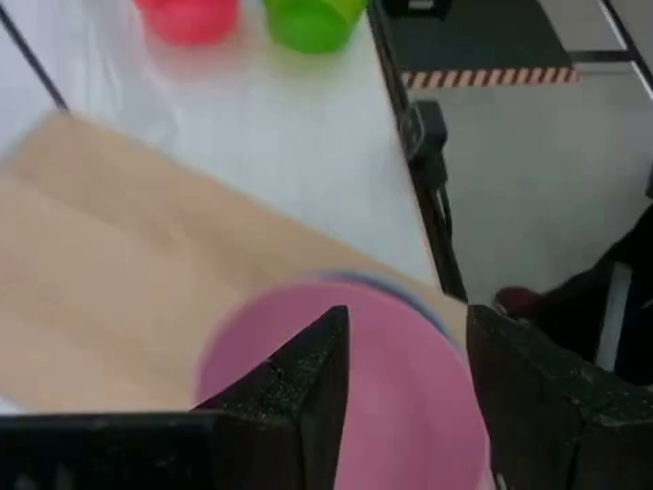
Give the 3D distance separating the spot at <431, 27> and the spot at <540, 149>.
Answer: ~28.5 inches.
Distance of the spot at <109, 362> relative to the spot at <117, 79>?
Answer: ~11.5 inches.
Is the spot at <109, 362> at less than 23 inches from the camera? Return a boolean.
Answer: True
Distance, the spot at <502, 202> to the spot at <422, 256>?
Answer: ~50.1 inches.
